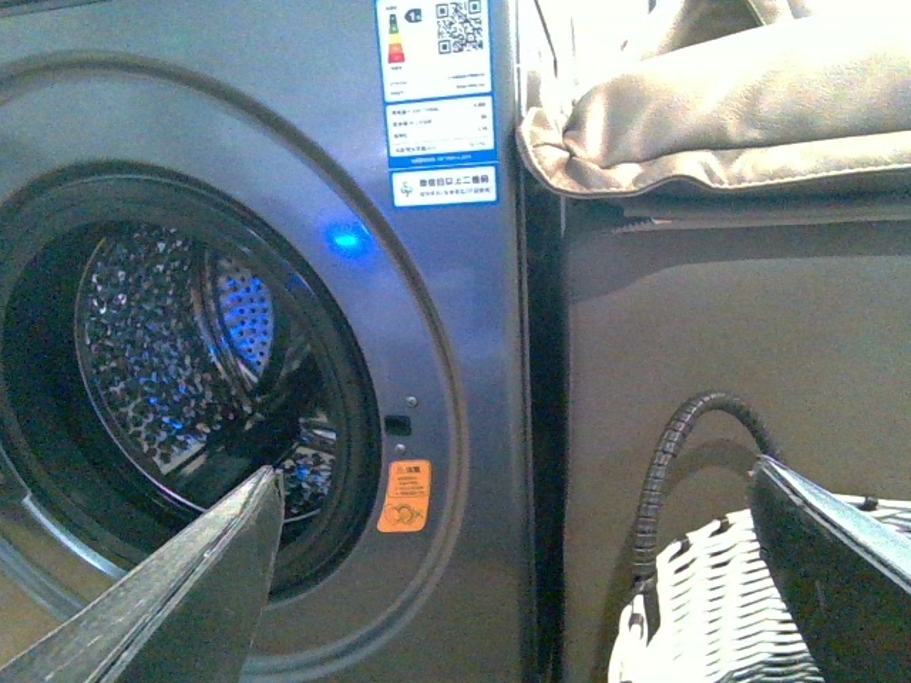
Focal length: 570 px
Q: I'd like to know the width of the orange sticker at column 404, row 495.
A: About 3.2 cm
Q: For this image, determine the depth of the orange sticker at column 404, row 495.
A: About 40.5 cm
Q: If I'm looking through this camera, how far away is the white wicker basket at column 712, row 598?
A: About 32.6 cm
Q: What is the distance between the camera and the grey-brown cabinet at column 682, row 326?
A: About 33.8 cm
